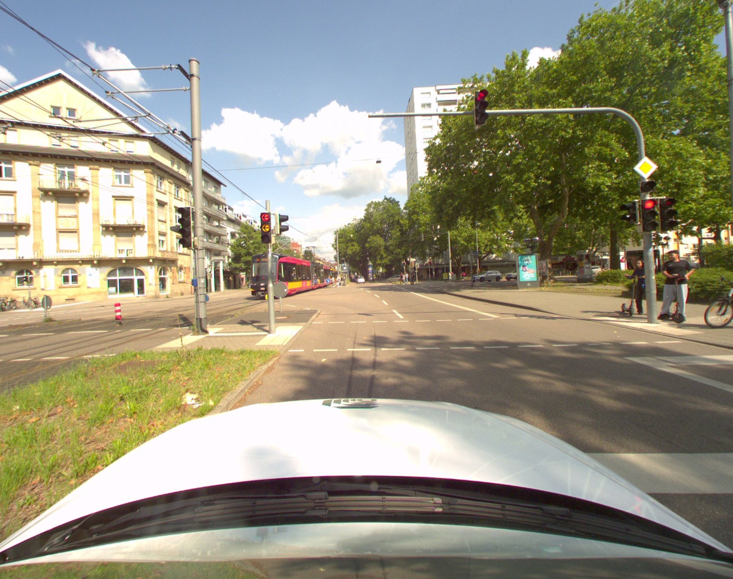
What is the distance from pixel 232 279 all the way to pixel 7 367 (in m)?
69.8

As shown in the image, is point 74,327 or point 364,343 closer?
point 364,343

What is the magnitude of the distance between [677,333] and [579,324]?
73.8 inches

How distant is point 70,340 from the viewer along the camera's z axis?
8.89 meters

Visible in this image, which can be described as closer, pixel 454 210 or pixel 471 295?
pixel 471 295

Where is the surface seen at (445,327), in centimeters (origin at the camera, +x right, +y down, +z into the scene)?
(214, 101, 946)

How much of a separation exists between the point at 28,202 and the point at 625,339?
47.3 metres

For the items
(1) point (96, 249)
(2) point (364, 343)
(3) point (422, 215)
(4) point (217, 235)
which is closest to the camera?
(2) point (364, 343)

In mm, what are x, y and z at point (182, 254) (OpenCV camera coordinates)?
(-24592, -4614, 42920)

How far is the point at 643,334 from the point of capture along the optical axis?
312 inches

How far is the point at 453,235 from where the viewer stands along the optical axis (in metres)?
60.2

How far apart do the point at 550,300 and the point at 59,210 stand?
44531 millimetres

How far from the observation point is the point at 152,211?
3646cm

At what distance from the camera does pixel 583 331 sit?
849 cm

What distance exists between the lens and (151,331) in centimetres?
1007

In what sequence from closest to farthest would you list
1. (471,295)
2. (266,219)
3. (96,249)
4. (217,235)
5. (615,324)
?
(266,219) < (615,324) < (471,295) < (96,249) < (217,235)

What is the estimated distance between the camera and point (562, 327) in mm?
9024

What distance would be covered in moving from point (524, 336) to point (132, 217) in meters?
41.4

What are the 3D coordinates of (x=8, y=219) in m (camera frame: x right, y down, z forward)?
(-34.85, -6.66, 30.08)

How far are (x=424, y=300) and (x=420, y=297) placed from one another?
2.58m

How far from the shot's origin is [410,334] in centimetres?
836

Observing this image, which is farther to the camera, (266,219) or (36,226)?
(36,226)

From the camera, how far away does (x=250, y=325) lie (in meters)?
10.4
